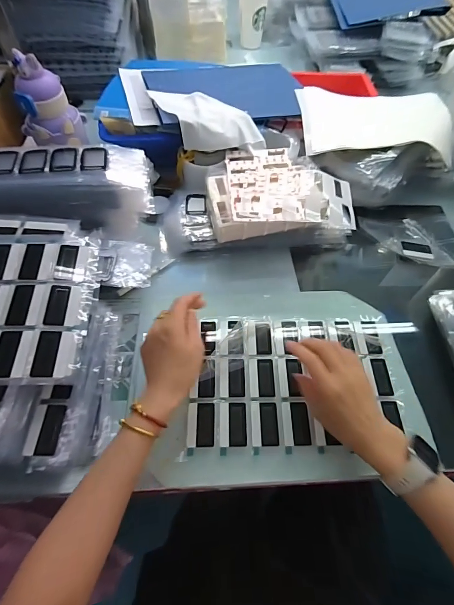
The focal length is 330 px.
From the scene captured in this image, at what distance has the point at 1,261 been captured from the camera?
41.7 cm

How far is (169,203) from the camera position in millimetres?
596

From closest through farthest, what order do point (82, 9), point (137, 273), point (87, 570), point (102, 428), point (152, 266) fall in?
point (87, 570)
point (102, 428)
point (137, 273)
point (152, 266)
point (82, 9)

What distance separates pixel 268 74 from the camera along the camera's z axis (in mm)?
737

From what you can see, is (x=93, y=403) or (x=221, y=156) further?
(x=221, y=156)

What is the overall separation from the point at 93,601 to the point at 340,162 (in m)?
1.009

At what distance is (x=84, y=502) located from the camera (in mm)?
308

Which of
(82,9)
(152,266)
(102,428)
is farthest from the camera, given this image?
(82,9)

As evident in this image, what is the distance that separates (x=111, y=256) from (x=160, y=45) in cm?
64.5

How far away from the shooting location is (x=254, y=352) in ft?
1.542

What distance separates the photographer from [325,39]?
79.6 centimetres

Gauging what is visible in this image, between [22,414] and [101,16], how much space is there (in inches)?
32.14

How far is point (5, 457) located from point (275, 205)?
45.6cm

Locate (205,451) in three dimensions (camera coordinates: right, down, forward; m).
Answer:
(-0.026, 0.184, 0.402)

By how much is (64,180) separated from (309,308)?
407 millimetres

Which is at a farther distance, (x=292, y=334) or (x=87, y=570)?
(x=292, y=334)

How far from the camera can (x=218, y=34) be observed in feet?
2.710

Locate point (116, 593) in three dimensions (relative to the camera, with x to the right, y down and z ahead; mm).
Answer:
(-231, 611, 687)

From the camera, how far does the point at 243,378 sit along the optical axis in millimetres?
450

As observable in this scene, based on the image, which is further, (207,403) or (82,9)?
(82,9)

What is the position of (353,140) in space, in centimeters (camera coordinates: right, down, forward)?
(21.8, -27.7, 55.6)

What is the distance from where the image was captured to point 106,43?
2.436 feet

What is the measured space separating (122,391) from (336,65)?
0.890 meters
